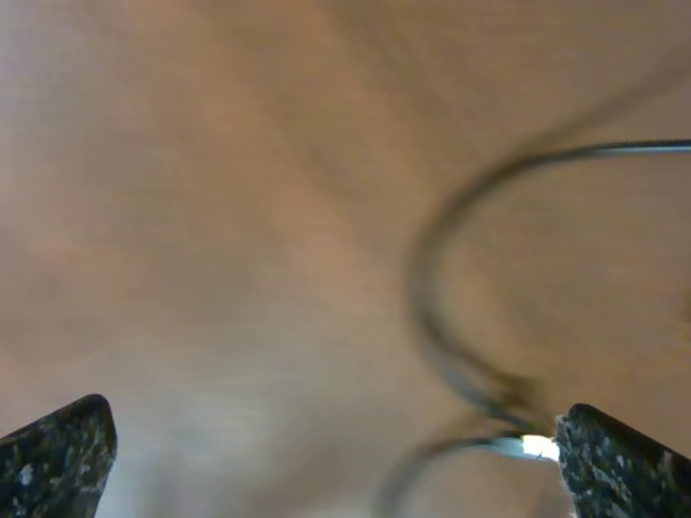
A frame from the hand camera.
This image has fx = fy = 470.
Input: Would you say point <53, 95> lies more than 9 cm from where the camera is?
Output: yes
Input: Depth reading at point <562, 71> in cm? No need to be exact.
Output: 23 cm
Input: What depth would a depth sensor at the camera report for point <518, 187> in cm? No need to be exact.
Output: 25 cm
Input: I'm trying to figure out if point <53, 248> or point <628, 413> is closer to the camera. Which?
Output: point <53, 248>
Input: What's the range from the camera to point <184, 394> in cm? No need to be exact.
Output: 24 cm
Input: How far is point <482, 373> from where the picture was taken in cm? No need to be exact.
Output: 27 cm
